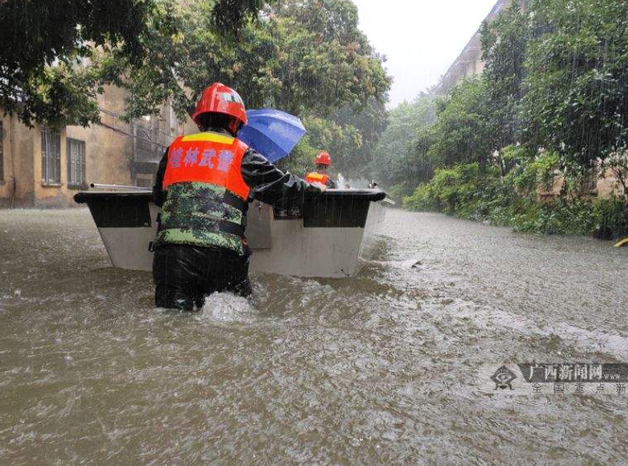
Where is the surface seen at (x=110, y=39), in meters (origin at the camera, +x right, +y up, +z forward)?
(-2.85, 2.71, 6.90)

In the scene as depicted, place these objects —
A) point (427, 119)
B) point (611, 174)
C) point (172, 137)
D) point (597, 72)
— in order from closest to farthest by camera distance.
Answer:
point (597, 72)
point (611, 174)
point (172, 137)
point (427, 119)

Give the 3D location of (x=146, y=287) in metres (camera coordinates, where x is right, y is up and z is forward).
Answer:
(-1.30, -0.42, 3.84)

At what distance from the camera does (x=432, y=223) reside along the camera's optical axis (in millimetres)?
15247

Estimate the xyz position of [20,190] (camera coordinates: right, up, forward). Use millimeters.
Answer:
(-9285, 1333, 15613)

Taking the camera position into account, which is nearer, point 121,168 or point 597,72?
point 597,72

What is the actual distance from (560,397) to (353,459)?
37.3 inches

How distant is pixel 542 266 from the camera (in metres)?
5.65

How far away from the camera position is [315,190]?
11.2 ft

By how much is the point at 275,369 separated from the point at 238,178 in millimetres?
1336

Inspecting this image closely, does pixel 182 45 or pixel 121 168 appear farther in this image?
pixel 121 168

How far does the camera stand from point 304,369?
216cm

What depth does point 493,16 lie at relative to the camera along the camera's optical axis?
85.7ft

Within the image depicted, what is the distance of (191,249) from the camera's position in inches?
114

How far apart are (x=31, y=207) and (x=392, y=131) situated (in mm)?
29419

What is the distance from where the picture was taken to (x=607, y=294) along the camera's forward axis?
4.03m

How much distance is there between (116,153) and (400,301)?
20.4m

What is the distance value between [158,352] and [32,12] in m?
5.78

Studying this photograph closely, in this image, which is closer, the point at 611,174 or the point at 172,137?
the point at 611,174

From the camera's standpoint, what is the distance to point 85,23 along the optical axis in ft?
21.2

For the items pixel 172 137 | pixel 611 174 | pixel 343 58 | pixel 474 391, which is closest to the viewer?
pixel 474 391

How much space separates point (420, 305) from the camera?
3.48 meters

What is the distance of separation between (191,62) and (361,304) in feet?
37.6
